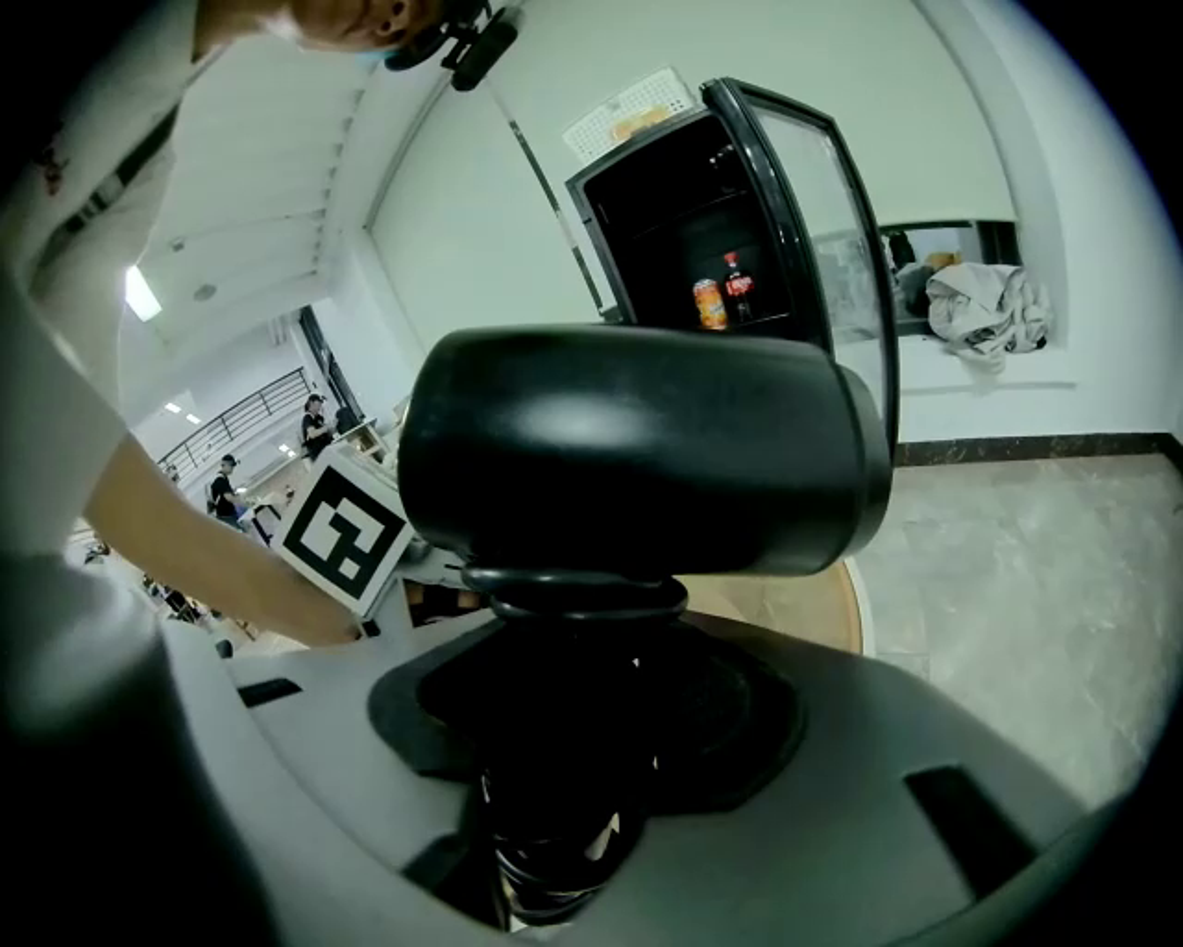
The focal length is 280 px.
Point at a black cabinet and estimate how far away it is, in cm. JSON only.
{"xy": [740, 222], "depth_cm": 45.1}
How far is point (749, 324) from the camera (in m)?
0.540
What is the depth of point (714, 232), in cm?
49.6
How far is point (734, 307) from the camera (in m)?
0.573
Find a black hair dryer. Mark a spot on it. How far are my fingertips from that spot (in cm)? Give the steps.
Where the fingertips would meet: at (569, 598), depth ≈ 10.7 cm
Black hair dryer: at (631, 454), depth ≈ 6.2 cm
Forward = object depth - fingertip depth = 6.2 - 10.7 = -4.5 cm
Right of the fingertips ≈ 1.7 cm
Down from the fingertips ≈ -5.6 cm
Distance = √(forward² + right² + down²) = √((-4.5)² + 1.7² + (-5.6)²) = 7.4 cm
